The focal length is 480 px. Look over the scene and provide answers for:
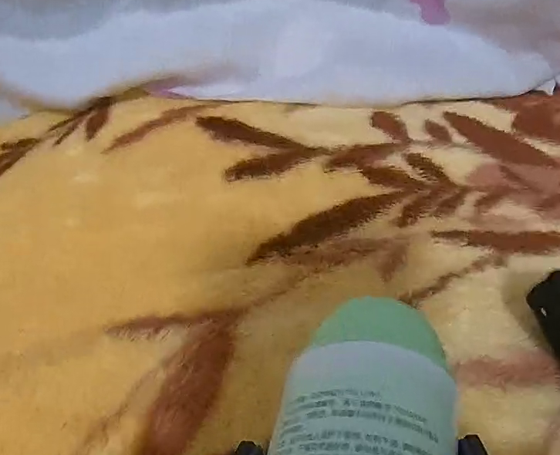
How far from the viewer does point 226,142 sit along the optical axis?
26.9 cm

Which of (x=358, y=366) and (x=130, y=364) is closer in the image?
(x=358, y=366)

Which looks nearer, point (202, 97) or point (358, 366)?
point (358, 366)

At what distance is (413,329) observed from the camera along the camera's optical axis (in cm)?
11.6

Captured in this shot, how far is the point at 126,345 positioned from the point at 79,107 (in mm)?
236

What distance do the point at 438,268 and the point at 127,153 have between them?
0.621 feet

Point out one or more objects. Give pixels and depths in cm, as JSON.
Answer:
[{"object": "mint-green bottle", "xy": [359, 453], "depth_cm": 8.5}]

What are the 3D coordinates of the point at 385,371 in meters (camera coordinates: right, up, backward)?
(0.024, -0.032, -0.101)

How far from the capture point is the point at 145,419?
14.2cm

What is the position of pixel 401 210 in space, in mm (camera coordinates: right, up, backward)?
(57, 9, -220)

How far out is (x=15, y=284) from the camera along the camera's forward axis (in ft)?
0.665

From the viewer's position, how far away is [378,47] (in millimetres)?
309

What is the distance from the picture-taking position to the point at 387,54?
0.308 metres

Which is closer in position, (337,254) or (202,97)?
(337,254)

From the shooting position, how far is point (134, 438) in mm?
137

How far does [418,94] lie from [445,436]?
0.837ft

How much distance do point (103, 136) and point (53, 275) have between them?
0.122 metres

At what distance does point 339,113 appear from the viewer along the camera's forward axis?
288 mm
